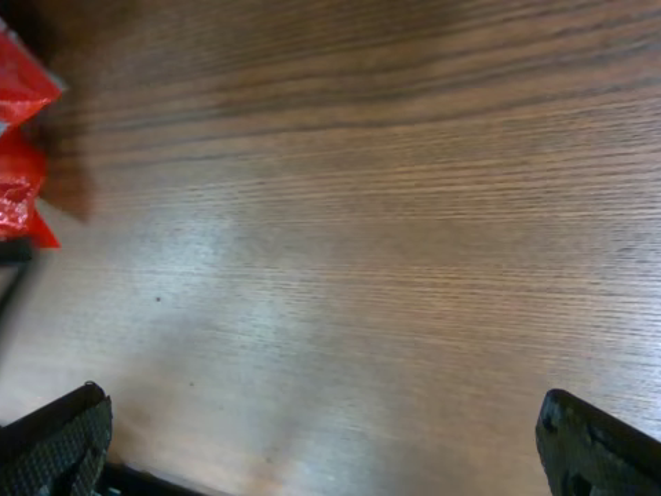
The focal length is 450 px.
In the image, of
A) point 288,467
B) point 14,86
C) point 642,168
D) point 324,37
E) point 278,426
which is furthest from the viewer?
point 288,467

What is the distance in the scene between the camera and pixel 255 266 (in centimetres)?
23.8

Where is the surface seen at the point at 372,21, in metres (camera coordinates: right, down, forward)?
(0.015, -0.079, 0.155)

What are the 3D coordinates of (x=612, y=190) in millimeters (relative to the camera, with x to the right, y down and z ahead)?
(94, -19, 150)

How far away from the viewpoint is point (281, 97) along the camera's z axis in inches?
7.21

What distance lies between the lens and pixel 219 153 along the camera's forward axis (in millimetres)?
211

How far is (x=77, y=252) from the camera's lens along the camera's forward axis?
304 millimetres

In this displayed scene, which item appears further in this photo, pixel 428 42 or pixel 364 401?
pixel 364 401

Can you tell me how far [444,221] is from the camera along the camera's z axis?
180 mm

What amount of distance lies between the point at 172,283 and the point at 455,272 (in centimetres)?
17.3

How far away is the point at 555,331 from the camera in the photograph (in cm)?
18.4

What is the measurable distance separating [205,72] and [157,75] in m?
0.028

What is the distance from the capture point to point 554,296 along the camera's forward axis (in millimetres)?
177

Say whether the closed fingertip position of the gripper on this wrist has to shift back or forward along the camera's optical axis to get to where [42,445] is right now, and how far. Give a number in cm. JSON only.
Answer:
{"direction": "back", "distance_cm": 2.3}

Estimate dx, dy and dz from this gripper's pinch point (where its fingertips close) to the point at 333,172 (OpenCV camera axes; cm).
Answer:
(0.3, -6.6, 9.5)

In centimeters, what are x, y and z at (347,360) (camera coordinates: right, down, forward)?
(0.9, 6.1, 24.3)

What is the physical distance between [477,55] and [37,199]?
286 mm

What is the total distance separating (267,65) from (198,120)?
4.7cm

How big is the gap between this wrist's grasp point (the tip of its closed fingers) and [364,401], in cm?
16.9

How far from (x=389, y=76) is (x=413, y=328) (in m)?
0.114

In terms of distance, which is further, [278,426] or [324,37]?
[278,426]

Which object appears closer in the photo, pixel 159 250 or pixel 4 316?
pixel 4 316

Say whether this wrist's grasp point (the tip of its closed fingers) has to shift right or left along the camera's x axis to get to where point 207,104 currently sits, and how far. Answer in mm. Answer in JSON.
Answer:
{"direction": "left", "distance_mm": 54}

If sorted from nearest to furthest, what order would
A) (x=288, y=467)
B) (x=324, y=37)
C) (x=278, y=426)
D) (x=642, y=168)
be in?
(x=642, y=168) → (x=324, y=37) → (x=278, y=426) → (x=288, y=467)

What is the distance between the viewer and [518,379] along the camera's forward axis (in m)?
0.203

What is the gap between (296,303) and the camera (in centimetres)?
23.8

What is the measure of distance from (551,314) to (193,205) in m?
0.177
